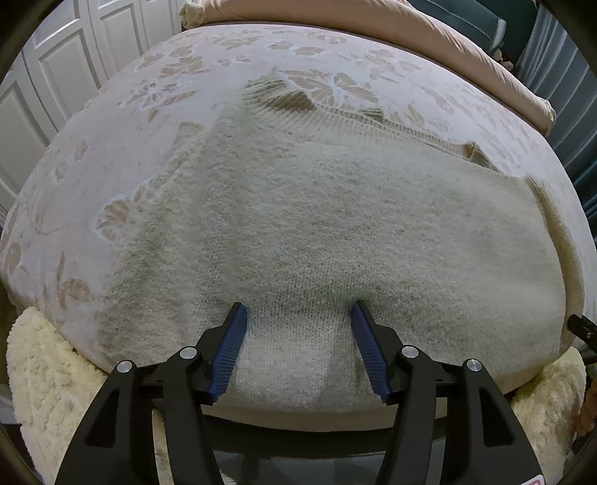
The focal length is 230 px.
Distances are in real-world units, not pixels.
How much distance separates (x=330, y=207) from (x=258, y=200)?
0.044m

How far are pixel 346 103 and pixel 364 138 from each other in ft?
0.343

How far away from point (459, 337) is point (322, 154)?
15.6 cm

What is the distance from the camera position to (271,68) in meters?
0.275

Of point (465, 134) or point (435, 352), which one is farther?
point (465, 134)

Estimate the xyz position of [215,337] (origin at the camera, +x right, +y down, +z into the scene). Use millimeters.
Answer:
(-34, 34, 82)

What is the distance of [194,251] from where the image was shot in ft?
0.402

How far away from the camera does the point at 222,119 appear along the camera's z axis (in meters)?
0.151

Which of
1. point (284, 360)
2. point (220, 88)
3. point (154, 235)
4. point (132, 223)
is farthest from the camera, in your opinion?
point (220, 88)

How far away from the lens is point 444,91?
348 millimetres

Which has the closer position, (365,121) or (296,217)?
(296,217)

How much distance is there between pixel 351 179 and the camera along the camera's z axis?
0.149 metres

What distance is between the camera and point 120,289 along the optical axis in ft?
0.362

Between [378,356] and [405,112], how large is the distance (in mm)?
321

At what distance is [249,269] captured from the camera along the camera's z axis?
0.119 m

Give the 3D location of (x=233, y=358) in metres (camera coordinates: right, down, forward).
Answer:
(-0.028, 0.044, 0.086)

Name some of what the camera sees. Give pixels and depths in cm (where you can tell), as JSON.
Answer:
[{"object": "cream knitted sweater", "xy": [336, 231], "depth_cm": 13.1}, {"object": "bed", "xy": [112, 130]}]

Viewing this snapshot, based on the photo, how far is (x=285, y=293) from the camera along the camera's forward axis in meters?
0.115
